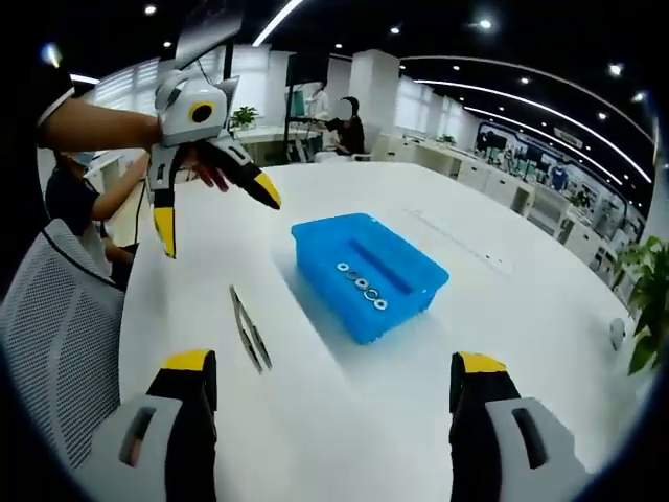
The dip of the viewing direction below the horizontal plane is 35°.
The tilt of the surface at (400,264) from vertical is 5°.
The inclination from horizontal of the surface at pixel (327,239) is 83°.
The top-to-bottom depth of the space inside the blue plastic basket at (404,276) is 48 millimetres.
